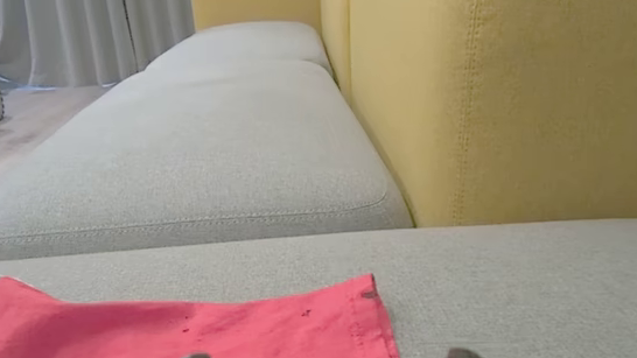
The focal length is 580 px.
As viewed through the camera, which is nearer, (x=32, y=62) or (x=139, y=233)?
(x=139, y=233)

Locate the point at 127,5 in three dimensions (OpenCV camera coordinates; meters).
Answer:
(-1.139, -1.009, 3.761)

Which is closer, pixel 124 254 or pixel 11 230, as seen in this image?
pixel 124 254

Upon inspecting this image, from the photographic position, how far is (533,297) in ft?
1.17

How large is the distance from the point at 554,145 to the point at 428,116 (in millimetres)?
137

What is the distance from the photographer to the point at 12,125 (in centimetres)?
288.6

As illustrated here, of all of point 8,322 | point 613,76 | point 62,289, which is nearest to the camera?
point 8,322

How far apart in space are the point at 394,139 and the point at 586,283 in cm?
47.8

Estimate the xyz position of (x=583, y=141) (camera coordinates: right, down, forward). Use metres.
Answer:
(0.262, -0.036, 0.591)

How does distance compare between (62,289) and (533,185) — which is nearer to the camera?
(62,289)

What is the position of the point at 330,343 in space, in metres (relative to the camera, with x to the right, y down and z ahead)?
(0.006, 0.086, 0.297)

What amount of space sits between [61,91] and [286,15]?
1667 millimetres

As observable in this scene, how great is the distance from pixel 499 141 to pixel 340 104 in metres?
0.57

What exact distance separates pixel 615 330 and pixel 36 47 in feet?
13.36

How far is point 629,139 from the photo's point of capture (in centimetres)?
59.1

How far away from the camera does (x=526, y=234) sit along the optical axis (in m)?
0.47

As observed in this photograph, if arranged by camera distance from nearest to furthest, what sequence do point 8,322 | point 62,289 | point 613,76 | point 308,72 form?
point 8,322, point 62,289, point 613,76, point 308,72

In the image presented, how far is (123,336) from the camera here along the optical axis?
11.90 inches

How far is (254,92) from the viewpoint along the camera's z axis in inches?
43.95

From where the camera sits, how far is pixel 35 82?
12.657ft

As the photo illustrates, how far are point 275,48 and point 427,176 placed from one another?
1.32 m

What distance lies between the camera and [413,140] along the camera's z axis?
72.3 centimetres

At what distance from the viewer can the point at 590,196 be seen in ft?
2.00
